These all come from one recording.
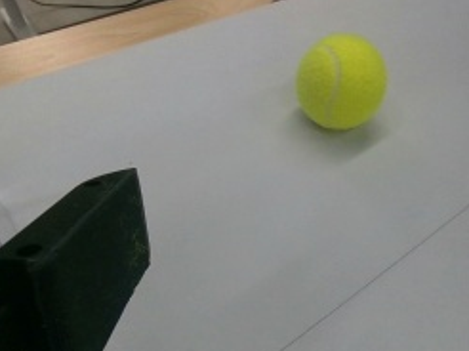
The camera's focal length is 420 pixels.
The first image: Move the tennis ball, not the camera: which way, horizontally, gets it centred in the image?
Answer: Left.
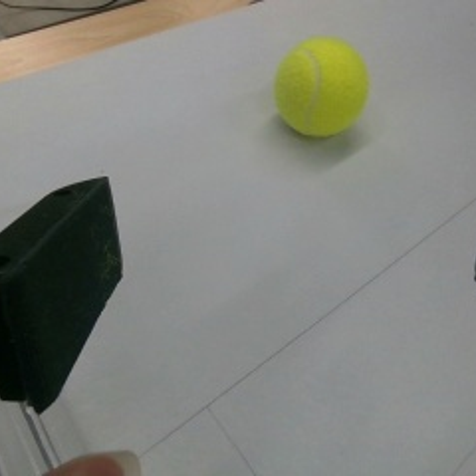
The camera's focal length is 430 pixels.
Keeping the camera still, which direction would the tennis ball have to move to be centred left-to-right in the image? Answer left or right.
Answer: Left.
